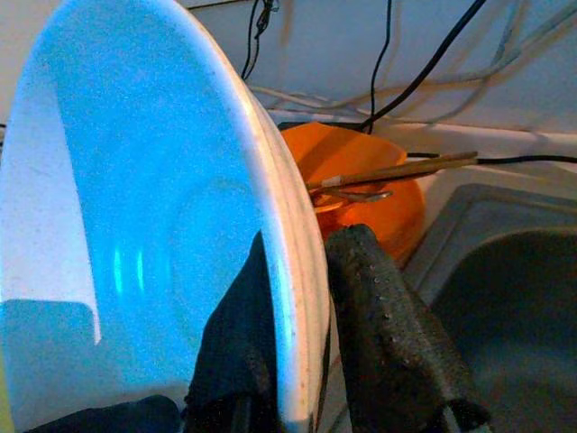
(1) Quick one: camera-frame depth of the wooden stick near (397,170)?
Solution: 27.6 cm.
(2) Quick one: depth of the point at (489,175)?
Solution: 38.8 cm.
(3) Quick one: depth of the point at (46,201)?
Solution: 16.0 cm.
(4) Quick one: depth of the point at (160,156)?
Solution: 14.6 cm.
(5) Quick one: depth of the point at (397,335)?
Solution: 6.1 cm.
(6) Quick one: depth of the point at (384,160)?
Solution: 34.2 cm.
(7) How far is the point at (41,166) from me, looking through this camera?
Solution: 15.4 cm.
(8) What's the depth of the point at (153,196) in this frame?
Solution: 15.7 cm.
